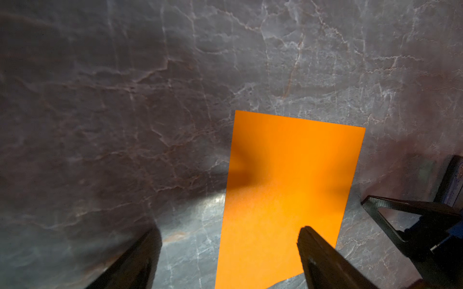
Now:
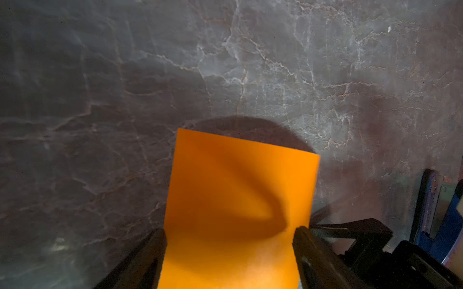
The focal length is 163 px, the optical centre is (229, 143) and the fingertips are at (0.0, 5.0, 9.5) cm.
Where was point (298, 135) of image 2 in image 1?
[342, 108]
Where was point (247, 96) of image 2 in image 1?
[302, 62]
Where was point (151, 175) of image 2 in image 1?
[213, 133]
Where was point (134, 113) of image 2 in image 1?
[203, 71]
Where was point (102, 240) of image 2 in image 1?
[171, 188]
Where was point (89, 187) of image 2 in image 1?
[164, 139]
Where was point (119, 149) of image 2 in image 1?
[189, 106]
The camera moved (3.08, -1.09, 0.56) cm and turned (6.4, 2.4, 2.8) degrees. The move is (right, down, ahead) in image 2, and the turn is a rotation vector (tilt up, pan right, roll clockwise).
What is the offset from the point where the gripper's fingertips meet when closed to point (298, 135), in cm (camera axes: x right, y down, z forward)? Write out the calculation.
Match in image 1: (342, 108)
Lens distortion: small
With the camera's turn undone = (342, 108) rotated by (-6.4, -2.4, -2.8) degrees = (329, 122)
Parallax in x = 329 - 298 = 31 px
Pixels from centre = 329 - 229 = 100 px
Depth = (focal length * move right - pixels from centre * move ahead) / parallax = (163 * 3.08 - 100 * 0.56) / 31 = (502.04 - 56) / 31 = 446.04 / 31 = 14.4 cm
Right of the camera = (x - centre x) * depth / focal length = (298 - 229) * 14.4 / 163 = 6.1 cm
Down from the camera = (y - centre y) * depth / focal length = (135 - 143) * 14.4 / 163 = -0.7 cm
Offset = (right, down, depth) - fingertips = (6.1, -0.7, 14.4) - (0.0, 5.0, 9.5) = (6.1, -5.7, 4.9) cm
Would closing now pinch that exact spot? no
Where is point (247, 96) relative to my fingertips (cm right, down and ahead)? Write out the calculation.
Match in image 1: (302, 62)
Lens distortion: small
With the camera's turn undone = (302, 62) rotated by (-6.4, -2.4, -2.8) degrees = (287, 82)
Parallax in x = 287 - 247 = 40 px
Pixels from centre = 287 - 229 = 58 px
Depth = (focal length * move right - pixels from centre * move ahead) / parallax = (163 * 3.08 - 58 * 0.56) / 40 = (502.04 - 32.48) / 40 = 469.56 / 40 = 11.7 cm
Right of the camera ≈ 1.3 cm
Down from the camera ≈ -3.2 cm
Offset = (right, down, depth) - fingertips = (1.3, -3.2, 11.7) - (0.0, 5.0, 9.5) = (1.3, -8.2, 2.2) cm
Would closing now pinch that exact spot? no
